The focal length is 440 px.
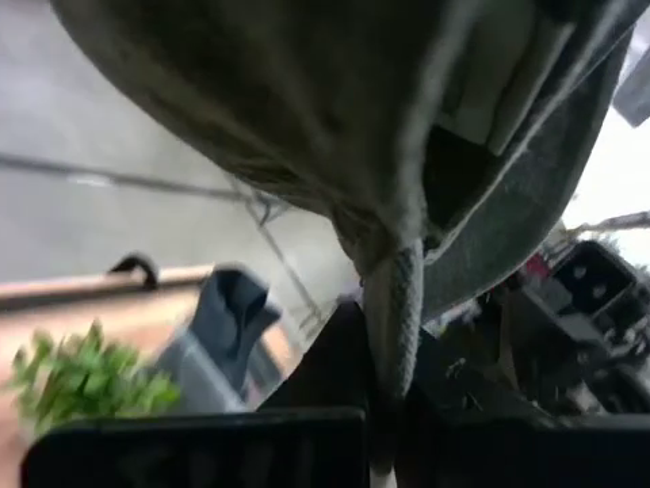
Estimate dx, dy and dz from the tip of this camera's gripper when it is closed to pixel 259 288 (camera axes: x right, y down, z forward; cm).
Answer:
(-10.8, 4.4, 53.0)

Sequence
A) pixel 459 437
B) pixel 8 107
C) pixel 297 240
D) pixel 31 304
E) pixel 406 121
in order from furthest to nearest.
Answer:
1. pixel 297 240
2. pixel 8 107
3. pixel 31 304
4. pixel 406 121
5. pixel 459 437

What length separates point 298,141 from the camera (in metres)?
0.082

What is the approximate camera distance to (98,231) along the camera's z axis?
201.9cm

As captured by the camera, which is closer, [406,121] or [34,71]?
[406,121]

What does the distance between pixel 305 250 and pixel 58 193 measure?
2127mm

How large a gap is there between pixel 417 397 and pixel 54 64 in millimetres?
3104

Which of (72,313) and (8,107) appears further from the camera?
(8,107)

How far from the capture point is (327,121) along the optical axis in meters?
0.079

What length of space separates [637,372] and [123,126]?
2.967 meters

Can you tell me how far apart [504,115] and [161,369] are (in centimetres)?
60.8

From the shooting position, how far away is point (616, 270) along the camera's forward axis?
28.6 cm

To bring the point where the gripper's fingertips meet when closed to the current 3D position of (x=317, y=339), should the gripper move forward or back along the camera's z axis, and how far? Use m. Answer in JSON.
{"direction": "back", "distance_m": 0.023}

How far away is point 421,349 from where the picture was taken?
8.0 centimetres

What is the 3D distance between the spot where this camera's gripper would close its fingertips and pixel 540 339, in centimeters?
18.2

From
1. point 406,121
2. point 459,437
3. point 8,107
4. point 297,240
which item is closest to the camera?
point 459,437

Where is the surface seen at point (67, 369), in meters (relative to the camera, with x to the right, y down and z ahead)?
(-0.268, 0.130, 0.457)

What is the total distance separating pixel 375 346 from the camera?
0.254 feet

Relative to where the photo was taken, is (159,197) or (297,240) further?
(297,240)

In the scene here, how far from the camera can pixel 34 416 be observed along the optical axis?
1.452ft

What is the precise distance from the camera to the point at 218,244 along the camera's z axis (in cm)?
278.2

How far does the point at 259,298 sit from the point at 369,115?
58.6cm

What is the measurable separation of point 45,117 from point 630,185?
3.952m

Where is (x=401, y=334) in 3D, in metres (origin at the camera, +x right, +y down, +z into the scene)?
(0.013, 0.016, 0.075)

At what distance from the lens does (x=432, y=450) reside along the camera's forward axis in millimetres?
62

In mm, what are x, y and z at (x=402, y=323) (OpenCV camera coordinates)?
(13, 14, 75)

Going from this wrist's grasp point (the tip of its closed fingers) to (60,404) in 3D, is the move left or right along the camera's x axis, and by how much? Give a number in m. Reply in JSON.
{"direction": "left", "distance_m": 0.283}
